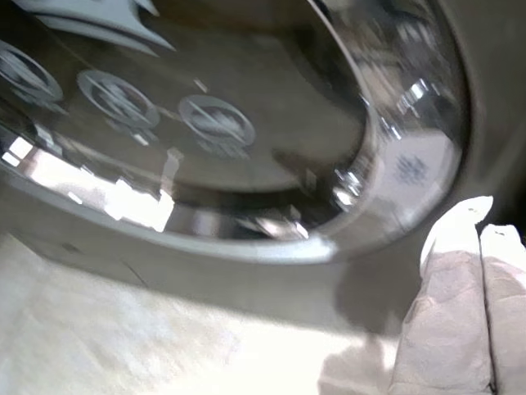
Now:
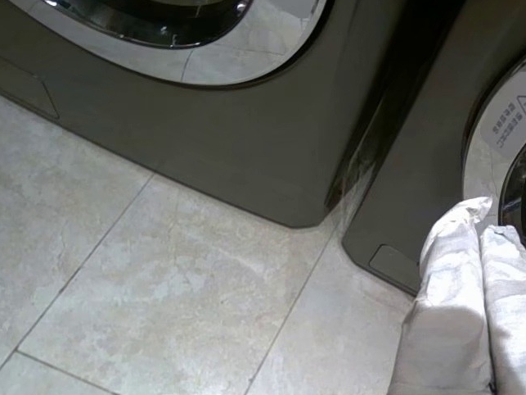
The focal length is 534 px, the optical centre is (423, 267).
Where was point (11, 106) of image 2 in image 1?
[96, 280]
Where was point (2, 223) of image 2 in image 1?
out of view
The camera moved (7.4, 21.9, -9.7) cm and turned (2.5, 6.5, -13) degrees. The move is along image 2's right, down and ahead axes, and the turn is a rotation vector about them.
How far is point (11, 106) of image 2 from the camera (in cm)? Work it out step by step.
Match in image 1: (96, 280)
Lens distortion: small
Corrected for the turn = (96, 280) rotated by (-2.5, -6.5, 13) degrees = (10, 218)
Shift in y = 218 - 106 = 112 px
Pixels from centre = 218 - 267 = -49 px
Depth = (focal length * move down - pixels from centre * move ahead) / shift = (534 * 21.9 - (-49) * (-9.7)) / 112 = (11694.6 - 475.3) / 112 = 11219.3 / 112 = 100.2 cm
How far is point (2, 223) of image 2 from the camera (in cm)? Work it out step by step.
Match in image 1: out of view, so can't triangulate
Depth by eye: about 92.3 cm
